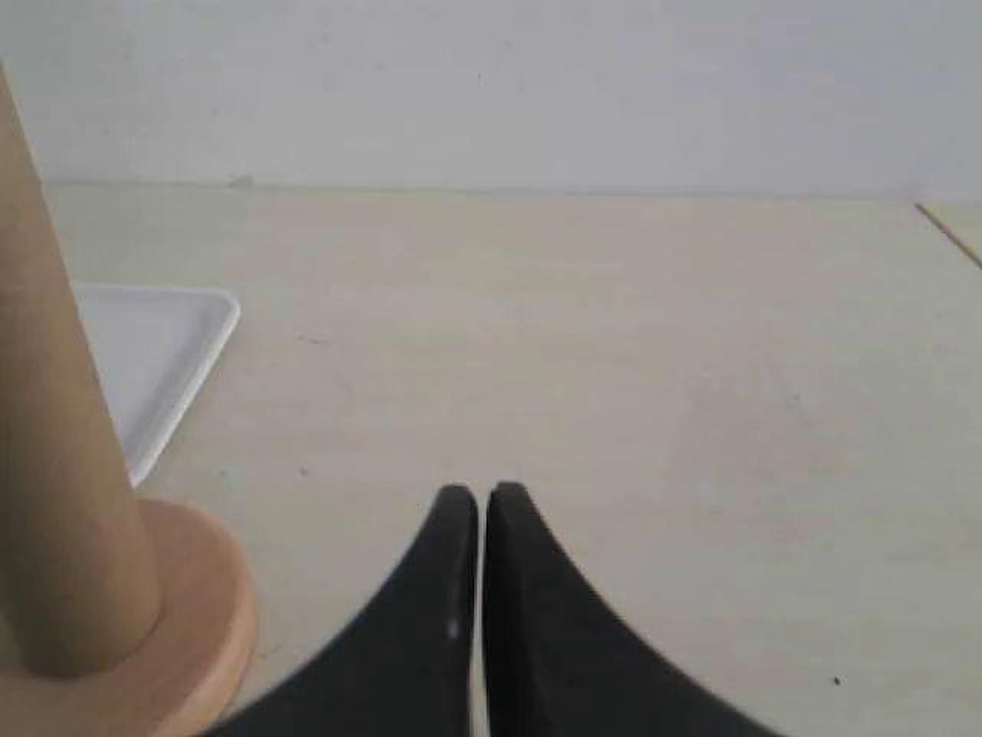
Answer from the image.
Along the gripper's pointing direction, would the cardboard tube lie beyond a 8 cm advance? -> Yes.
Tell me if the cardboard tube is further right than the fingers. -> No.
